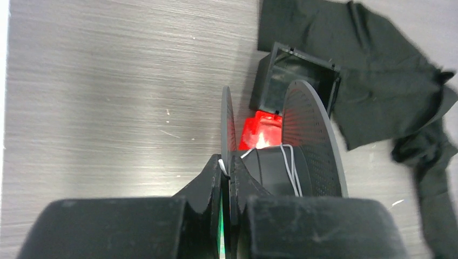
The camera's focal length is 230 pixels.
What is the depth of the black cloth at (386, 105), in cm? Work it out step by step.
Real size ≈ 25.8 cm
Endpoints: (346, 141), (434, 65)
Size in pixels = √((434 - 346)² + (141 - 65)²) = 116 px
Depth = focal length · real size / size in pixels = 230 · 25.8 / 116 = 51.2 cm
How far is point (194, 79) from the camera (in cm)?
43.4
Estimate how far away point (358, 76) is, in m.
0.503
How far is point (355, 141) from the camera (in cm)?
53.3
